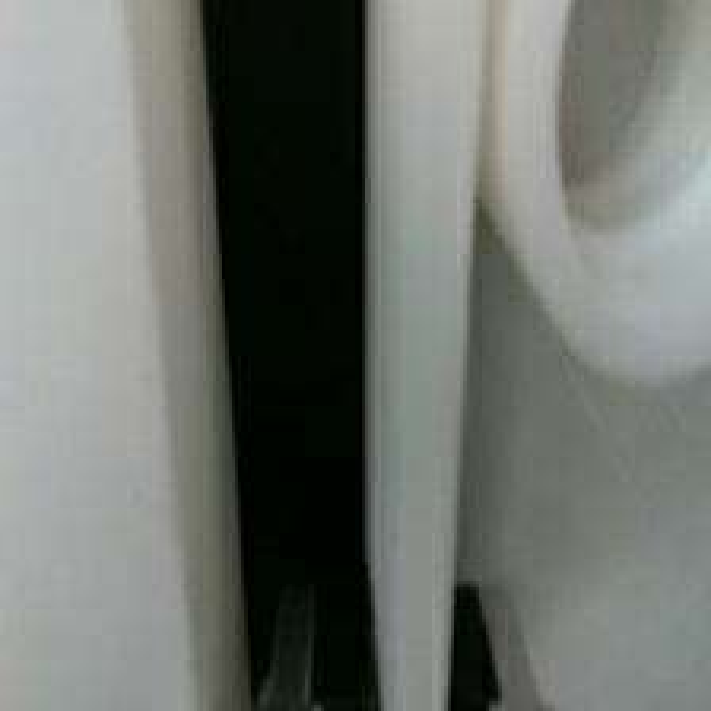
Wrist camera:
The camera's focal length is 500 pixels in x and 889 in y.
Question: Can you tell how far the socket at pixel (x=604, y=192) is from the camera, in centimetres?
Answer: 7.4

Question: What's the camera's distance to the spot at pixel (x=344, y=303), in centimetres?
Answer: 6.4

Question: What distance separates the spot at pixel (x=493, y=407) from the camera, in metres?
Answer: 0.082

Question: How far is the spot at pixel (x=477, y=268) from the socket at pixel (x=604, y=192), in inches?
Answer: 0.8

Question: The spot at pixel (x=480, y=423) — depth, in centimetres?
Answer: 8.2

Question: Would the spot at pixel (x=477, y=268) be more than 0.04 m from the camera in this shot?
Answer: Yep.

